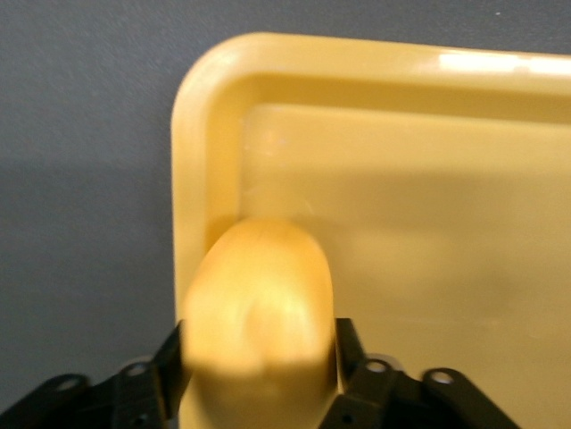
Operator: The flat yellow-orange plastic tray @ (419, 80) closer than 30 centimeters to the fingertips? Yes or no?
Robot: Yes
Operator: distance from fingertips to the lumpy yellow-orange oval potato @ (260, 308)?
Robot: 5.6 centimeters
